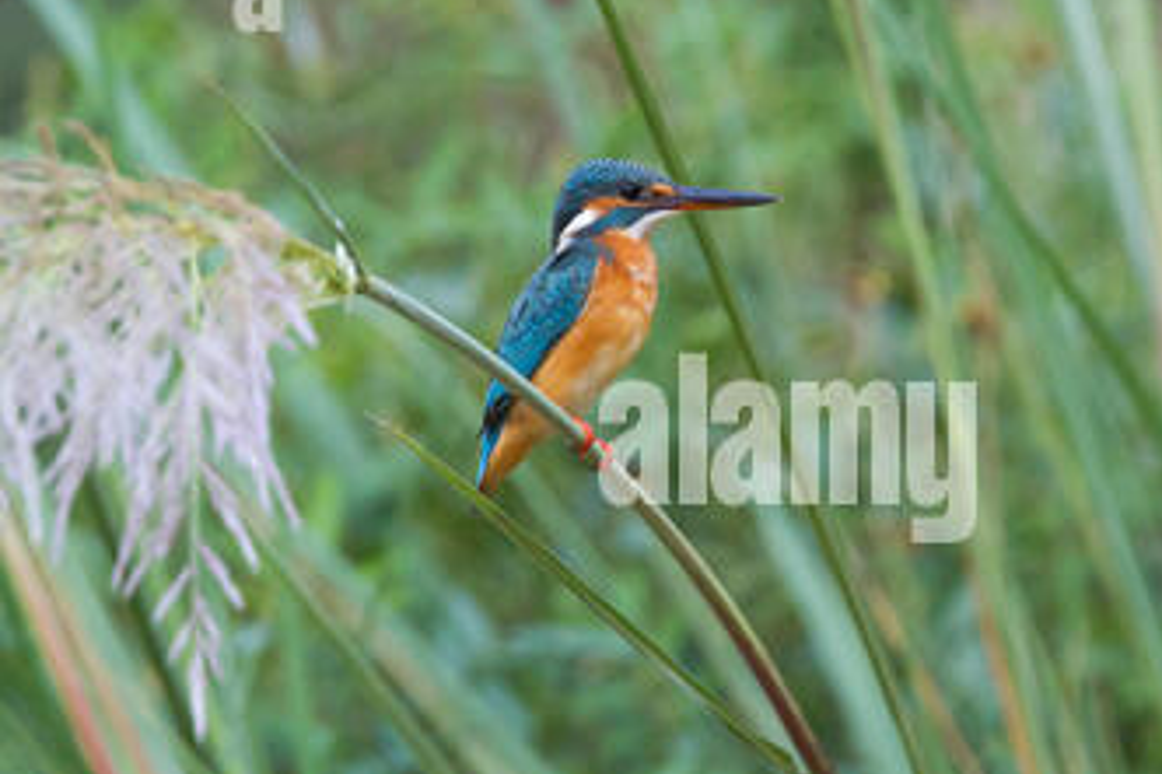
Find the true width of the kingfisher located at (586, 302). -> Roughly 4.5 cm
How much distance separates the camera from the kingfisher located at (586, 302)? -> Roughly 89.4 cm
